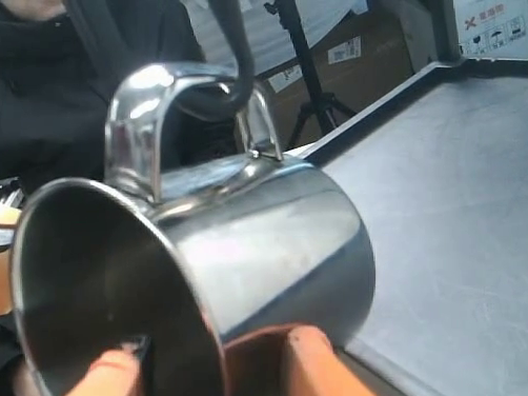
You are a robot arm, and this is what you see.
- How far across, left or right, is the black hook at (x=241, y=53) from the jaws (inches)?
= 0.2 to the right
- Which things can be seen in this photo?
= A mug, a dark hook, orange gripper fingertips, a grey table or tray surface, a cardboard box, a tripod-like stand and a person in dark clothing.
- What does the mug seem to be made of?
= Shiny metal, likely steel
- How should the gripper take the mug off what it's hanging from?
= Hold the mug firmly and move it so its handle slides clear of the hook's open end, without pulling against the hook.
- How far to go forward till I'm level with the black hook at (x=241, y=53) (inches)? Number only.
= 1.1
